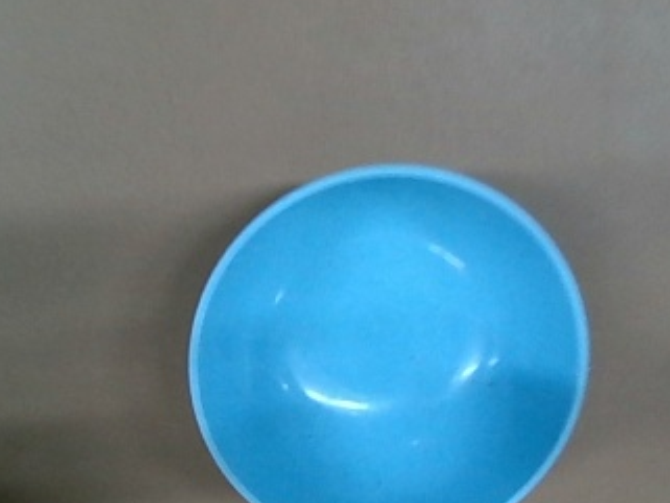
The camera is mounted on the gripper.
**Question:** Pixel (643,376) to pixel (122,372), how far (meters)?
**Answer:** 0.213

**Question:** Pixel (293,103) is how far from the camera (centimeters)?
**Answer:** 30.8

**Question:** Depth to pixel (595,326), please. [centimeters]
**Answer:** 32.9

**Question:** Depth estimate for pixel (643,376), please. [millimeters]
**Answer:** 333

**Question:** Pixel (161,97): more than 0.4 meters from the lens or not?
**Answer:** No.

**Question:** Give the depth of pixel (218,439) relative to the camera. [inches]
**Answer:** 10.8

